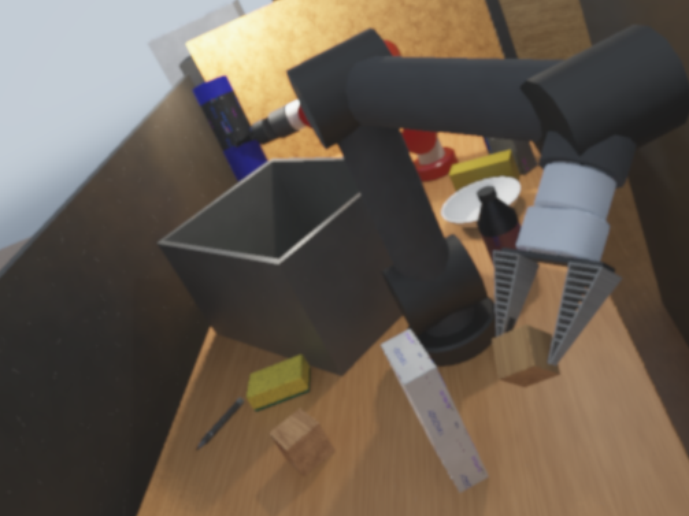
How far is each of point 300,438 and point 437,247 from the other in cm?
31.4

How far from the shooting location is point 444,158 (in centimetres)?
159.0

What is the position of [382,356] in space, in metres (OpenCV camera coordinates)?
(0.060, 0.154, 1.118)

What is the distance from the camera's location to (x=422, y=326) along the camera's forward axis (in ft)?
3.285

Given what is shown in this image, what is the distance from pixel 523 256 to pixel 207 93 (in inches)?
44.90

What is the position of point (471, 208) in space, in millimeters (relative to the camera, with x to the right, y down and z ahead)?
(249, -96, 1396)

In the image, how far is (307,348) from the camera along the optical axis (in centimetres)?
114.6

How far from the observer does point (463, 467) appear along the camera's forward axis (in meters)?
0.811

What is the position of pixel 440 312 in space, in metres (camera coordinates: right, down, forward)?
(0.134, 0.077, 0.997)

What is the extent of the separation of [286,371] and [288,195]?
0.477 metres

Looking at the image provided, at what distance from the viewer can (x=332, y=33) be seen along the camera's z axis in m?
1.873

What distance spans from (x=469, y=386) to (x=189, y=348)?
692 mm

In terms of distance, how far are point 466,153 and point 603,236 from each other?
1.035 m

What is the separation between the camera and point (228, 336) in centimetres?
138.4

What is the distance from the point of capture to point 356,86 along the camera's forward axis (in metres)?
0.826

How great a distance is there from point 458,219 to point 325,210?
0.266 m

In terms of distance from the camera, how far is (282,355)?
48.93 inches

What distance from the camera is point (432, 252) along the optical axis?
3.175ft
